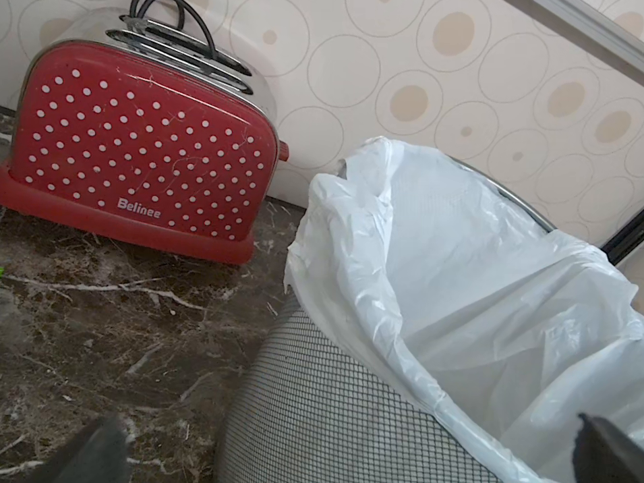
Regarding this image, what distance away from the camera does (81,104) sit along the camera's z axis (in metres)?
0.43

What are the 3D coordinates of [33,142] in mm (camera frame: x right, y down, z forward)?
(-276, -91, 444)

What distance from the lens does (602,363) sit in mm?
326

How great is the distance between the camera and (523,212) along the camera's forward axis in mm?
390

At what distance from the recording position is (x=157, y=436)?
1.382 ft

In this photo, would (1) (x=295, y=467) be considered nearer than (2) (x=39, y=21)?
Yes

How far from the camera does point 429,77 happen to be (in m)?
0.63

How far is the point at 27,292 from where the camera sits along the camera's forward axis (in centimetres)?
44.8

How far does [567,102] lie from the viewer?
673mm

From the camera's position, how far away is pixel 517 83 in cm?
64.5

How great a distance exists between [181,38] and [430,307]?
0.41 meters

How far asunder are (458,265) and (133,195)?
340mm

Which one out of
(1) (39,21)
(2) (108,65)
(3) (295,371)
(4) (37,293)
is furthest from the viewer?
(1) (39,21)

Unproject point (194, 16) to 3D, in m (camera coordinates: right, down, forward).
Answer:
(-0.148, -0.247, 0.513)

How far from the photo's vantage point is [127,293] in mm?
492

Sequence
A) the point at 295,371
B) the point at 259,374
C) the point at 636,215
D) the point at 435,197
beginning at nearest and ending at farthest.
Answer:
the point at 295,371, the point at 259,374, the point at 435,197, the point at 636,215

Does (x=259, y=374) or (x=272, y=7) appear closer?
(x=259, y=374)

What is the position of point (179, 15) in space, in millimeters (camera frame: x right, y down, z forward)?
(-172, -258, 533)

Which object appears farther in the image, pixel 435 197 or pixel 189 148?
pixel 189 148

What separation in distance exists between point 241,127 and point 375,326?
0.32 metres

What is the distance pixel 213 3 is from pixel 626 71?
609mm

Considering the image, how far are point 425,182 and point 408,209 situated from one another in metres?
0.03

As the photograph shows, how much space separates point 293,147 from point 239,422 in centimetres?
42.1
